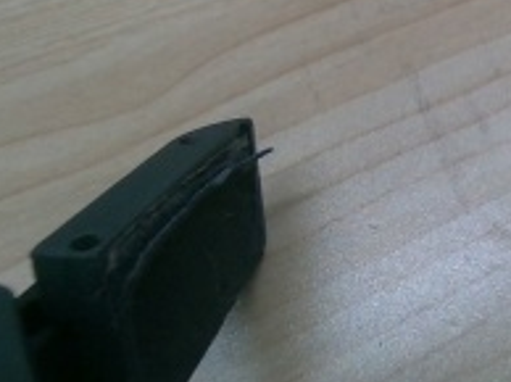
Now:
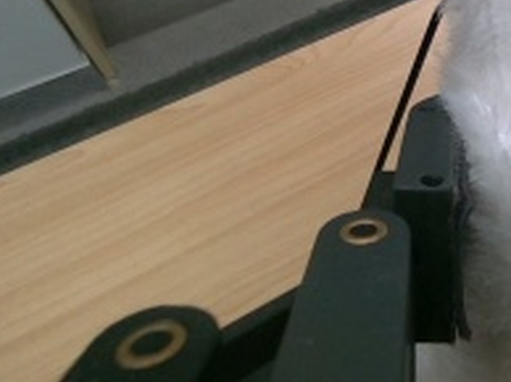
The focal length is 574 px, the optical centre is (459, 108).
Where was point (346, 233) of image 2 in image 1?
on the gripper
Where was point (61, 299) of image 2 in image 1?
out of view
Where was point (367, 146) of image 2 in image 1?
out of view
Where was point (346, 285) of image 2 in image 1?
on the gripper
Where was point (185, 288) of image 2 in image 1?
out of view
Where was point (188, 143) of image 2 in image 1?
out of view
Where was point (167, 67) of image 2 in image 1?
out of view
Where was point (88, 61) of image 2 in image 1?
out of view
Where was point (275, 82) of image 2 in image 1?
out of view
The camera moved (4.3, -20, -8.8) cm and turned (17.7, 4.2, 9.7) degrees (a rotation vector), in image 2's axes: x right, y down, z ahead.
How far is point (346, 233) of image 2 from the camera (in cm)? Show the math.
In image 1: it moves with the camera, so can't triangulate
Estimated depth ≈ 6.9 cm
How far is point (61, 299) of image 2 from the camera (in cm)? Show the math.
In image 1: out of view, so can't triangulate
Estimated depth ≈ 32.6 cm
